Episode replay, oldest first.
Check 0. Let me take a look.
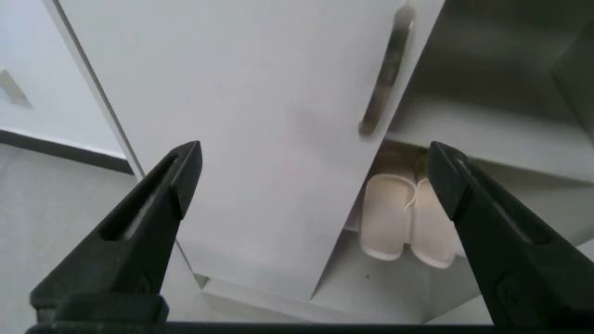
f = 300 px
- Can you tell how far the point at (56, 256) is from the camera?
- 74.2 centimeters
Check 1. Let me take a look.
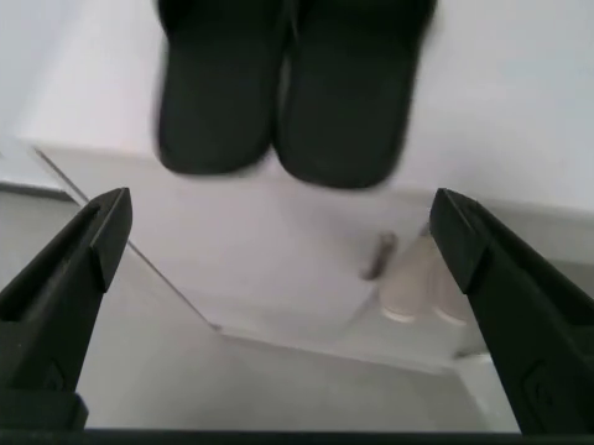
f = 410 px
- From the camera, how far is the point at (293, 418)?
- 87.1 centimeters
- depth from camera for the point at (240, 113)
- 27.8 centimeters
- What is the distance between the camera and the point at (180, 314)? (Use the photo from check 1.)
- 93.7 centimeters
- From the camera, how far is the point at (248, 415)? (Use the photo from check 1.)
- 87.2 centimeters
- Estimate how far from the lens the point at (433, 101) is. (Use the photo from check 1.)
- 29.6 centimeters
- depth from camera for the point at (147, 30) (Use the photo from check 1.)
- 32.4 centimeters
